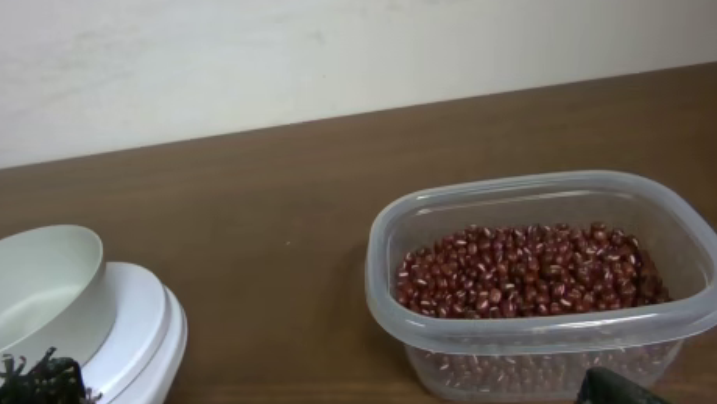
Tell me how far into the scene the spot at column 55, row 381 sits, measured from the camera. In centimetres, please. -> 8.5
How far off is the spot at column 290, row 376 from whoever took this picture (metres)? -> 0.297
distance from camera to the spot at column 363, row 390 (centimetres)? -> 28.1
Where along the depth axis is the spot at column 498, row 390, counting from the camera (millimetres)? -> 250
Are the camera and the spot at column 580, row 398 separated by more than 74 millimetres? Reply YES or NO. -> YES
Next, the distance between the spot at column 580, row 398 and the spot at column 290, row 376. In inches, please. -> 8.9
